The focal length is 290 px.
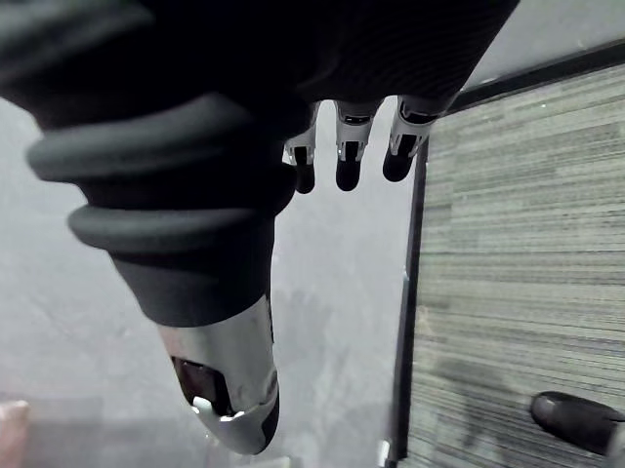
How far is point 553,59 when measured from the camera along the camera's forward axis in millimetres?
593

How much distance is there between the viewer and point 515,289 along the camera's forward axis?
595 millimetres

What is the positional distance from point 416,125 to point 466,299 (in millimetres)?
635

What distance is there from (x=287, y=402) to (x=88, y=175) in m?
0.417

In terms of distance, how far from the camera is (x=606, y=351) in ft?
1.574

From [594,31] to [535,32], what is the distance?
0.101 m

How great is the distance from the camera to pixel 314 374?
1.467 ft

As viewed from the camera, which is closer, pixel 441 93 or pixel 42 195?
pixel 441 93

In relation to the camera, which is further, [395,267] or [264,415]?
[395,267]

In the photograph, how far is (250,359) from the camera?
0.233 ft

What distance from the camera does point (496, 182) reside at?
0.690 m

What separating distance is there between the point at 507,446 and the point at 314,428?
362mm

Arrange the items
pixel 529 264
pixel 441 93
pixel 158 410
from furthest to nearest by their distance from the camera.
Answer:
pixel 529 264 > pixel 158 410 > pixel 441 93

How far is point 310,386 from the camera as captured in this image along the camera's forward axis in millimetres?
436

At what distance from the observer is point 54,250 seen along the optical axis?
0.223 m

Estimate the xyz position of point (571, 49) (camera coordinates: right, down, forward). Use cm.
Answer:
(52.8, -38.8, 56.5)

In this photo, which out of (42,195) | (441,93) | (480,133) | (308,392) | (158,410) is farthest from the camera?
(480,133)

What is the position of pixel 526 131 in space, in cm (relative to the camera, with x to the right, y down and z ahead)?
(52.0, -26.8, 68.6)

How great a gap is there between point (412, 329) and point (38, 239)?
69.0cm

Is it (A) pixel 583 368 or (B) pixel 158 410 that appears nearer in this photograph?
(B) pixel 158 410

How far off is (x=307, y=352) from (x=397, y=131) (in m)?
0.373

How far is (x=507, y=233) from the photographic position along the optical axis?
63.8cm

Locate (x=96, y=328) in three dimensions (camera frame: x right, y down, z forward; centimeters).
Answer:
(-17.0, 6.8, 24.1)
